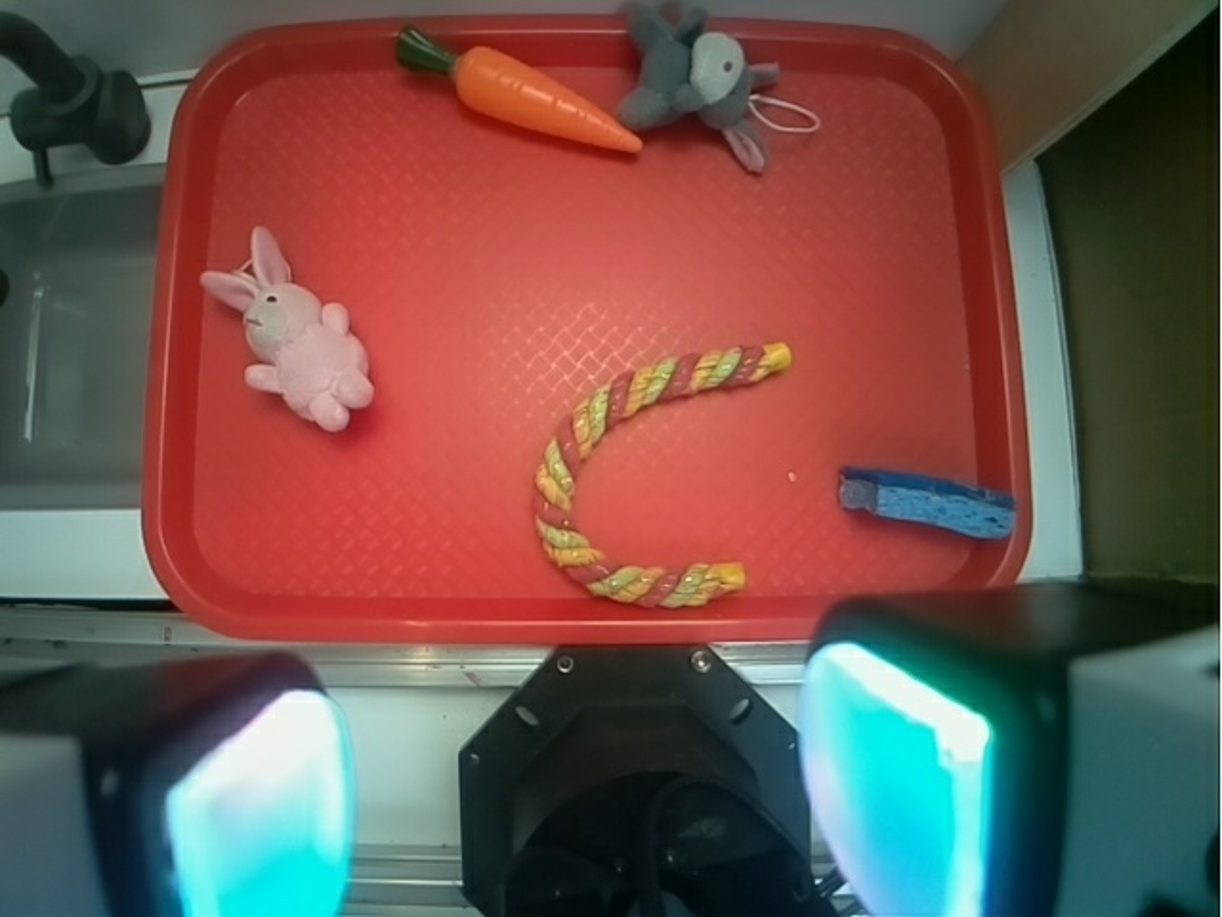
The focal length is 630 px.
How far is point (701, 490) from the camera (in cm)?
30.5
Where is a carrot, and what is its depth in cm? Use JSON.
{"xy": [520, 96], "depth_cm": 30.4}
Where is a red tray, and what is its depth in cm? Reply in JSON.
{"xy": [571, 230], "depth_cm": 31.6}
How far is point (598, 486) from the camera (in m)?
0.305
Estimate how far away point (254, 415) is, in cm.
30.6
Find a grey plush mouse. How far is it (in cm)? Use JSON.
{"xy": [690, 75], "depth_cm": 30.3}
